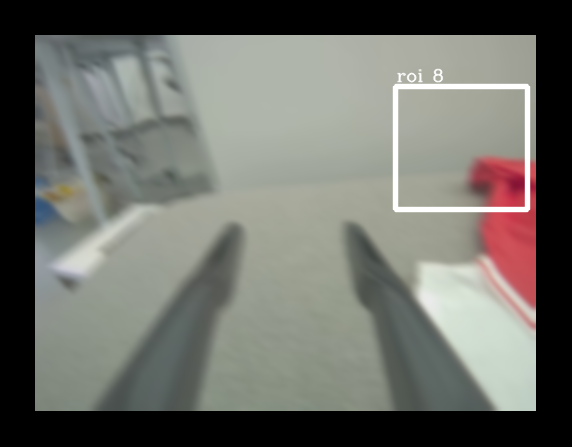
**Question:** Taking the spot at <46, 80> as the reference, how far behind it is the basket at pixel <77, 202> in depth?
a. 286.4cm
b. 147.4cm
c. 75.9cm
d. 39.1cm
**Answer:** d.

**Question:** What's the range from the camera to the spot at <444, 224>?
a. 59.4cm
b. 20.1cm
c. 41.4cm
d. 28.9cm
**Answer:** d.

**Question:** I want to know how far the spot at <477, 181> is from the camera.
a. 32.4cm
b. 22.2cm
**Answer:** a.

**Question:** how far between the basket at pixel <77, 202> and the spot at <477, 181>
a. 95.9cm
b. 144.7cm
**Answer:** b.

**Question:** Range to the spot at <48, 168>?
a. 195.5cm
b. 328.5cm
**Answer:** a.

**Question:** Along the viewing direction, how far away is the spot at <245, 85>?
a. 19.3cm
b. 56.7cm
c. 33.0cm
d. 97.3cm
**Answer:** b.

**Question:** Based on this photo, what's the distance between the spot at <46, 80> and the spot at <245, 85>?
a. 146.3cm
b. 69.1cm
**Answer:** b.

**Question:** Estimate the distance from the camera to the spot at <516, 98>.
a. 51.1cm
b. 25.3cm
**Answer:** a.

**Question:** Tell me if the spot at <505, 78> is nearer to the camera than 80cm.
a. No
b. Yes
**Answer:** b.

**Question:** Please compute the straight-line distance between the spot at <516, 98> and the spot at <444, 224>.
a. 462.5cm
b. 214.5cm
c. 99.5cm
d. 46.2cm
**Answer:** d.

